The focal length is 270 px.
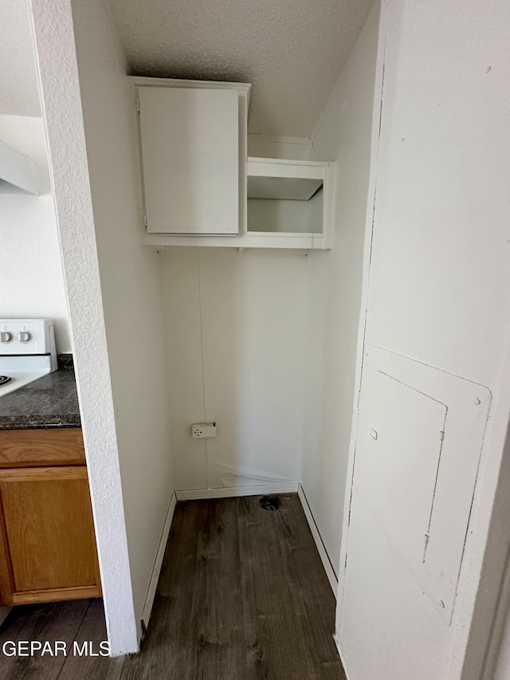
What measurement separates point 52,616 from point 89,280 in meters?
1.51

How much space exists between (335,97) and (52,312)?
71.6 inches

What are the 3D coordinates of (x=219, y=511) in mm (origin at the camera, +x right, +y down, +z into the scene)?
(-232, 1123, 1791)

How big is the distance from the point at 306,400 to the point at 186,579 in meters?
1.14

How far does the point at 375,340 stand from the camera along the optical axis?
833mm

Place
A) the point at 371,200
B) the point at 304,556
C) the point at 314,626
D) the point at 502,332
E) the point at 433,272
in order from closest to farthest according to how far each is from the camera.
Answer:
1. the point at 502,332
2. the point at 433,272
3. the point at 371,200
4. the point at 314,626
5. the point at 304,556

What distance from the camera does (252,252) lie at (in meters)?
1.65

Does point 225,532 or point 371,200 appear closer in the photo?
point 371,200

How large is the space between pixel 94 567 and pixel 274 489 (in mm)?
1157

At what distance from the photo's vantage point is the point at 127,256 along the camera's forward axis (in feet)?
3.53

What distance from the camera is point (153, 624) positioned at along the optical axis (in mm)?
1174

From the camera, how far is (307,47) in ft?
3.50

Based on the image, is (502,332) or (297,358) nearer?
(502,332)

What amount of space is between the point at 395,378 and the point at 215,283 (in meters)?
1.22

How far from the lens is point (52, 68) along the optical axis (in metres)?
0.71

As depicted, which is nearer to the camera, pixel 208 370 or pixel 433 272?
pixel 433 272

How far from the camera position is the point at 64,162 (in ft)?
2.46

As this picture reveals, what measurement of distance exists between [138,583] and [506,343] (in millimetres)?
1475

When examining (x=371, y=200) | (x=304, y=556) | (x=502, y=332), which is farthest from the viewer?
(x=304, y=556)

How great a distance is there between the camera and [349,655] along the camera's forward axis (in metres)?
1.00

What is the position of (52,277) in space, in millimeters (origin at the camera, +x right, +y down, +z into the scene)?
(-1121, -349, 1517)

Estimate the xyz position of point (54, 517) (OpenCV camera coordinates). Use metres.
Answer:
(-0.78, 0.70, 1.07)

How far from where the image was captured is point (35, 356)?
144 cm
